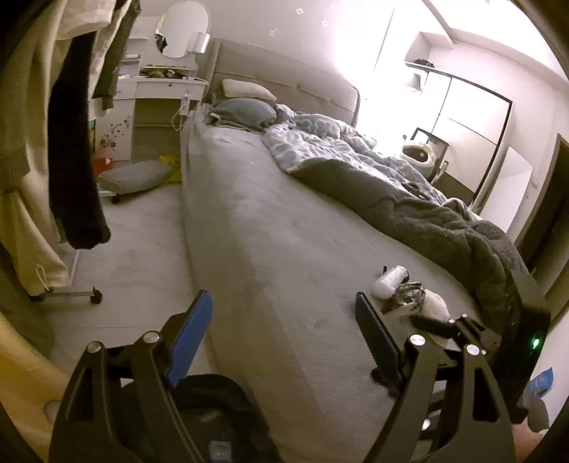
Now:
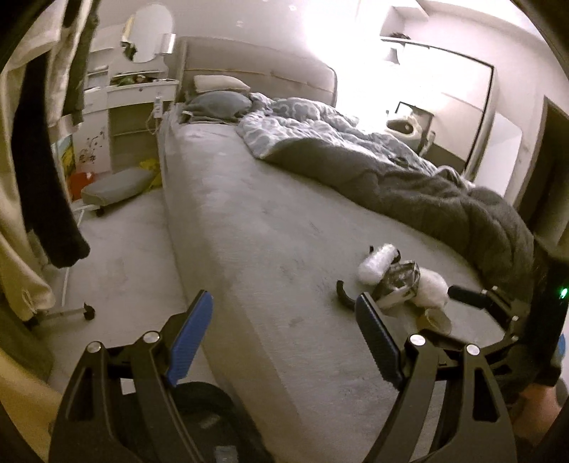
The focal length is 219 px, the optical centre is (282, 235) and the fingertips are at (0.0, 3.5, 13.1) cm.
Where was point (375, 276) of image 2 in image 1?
[388, 291]
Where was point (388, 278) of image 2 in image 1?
[397, 294]
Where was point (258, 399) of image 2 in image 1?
[276, 391]
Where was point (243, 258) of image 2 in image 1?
[274, 263]
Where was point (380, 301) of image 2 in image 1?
[391, 313]
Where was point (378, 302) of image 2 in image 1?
[389, 313]
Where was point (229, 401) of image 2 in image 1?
[240, 394]
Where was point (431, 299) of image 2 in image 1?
[433, 316]
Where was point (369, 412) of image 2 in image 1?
[379, 403]
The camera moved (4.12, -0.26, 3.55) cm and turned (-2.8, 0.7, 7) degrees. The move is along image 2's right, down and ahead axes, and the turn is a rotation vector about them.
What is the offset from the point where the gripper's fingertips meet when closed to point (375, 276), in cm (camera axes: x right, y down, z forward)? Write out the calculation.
Same point in image 1: (388, 291)
Lens distortion: too large to triangulate
Depth ~ 23.8 cm
Right of the camera ~ 11.0 cm
Down from the camera ~ 4.7 cm
Offset = (right, down, depth) - fingertips = (11.0, 4.7, 23.8) - (0.0, 3.5, 13.1) = (11.0, 1.2, 10.7) cm
Between the fingers? no
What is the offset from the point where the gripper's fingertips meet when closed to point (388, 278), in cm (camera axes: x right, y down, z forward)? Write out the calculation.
Same point in image 1: (397, 294)
Lens distortion: too large to triangulate
Depth ~ 24.0 cm
Right of the camera ~ 12.8 cm
Down from the camera ~ 5.1 cm
Offset = (right, down, depth) - fingertips = (12.8, 5.1, 24.0) - (0.0, 3.5, 13.1) = (12.8, 1.6, 10.9) cm
Between the fingers? no
